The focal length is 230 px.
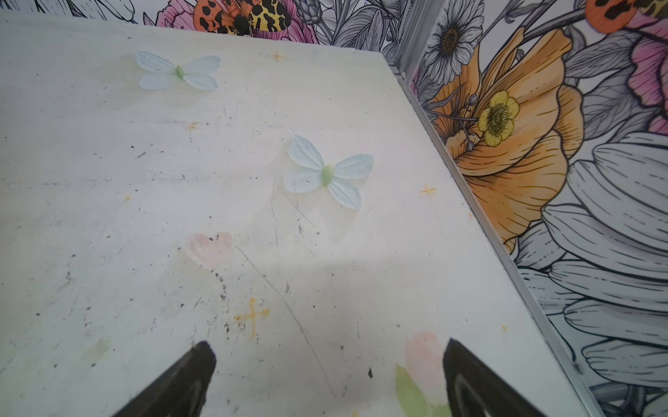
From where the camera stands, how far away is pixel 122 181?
207mm

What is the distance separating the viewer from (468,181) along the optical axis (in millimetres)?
366

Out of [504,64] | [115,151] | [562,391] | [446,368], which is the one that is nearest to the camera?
[446,368]

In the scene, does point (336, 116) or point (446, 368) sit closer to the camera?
point (446, 368)

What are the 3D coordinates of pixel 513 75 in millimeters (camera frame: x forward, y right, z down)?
(295, 234, -168)

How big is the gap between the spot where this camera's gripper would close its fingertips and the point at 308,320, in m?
0.09

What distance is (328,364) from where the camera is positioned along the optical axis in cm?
16.5

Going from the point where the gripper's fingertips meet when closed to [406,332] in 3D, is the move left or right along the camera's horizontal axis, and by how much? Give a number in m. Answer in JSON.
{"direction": "right", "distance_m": 0.064}

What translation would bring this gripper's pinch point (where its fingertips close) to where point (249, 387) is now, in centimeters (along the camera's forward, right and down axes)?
(5.6, -5.0, 5.2)

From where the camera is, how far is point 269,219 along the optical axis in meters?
0.21

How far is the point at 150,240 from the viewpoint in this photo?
0.19 metres

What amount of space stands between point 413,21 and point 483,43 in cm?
15.0

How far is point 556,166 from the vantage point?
10.22 inches

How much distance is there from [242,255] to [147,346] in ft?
0.26

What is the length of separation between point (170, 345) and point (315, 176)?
0.583ft

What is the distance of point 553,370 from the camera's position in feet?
0.64

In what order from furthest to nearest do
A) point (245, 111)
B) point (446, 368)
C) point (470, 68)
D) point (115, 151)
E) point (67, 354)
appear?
point (470, 68)
point (245, 111)
point (115, 151)
point (67, 354)
point (446, 368)

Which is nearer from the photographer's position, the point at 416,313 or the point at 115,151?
the point at 416,313

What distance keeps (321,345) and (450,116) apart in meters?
0.39

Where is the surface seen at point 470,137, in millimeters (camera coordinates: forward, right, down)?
(361, 219, -115)

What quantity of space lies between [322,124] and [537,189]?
0.27 meters

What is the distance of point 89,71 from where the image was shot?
0.27 metres

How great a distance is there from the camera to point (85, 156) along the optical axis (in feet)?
0.70

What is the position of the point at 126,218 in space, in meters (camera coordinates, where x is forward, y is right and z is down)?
(0.191, -0.165, 0.001)

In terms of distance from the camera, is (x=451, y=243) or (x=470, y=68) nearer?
(x=451, y=243)

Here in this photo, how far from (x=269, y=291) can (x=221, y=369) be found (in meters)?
0.05

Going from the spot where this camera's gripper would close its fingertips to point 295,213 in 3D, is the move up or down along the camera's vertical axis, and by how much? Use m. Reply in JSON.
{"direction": "up", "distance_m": 0.053}
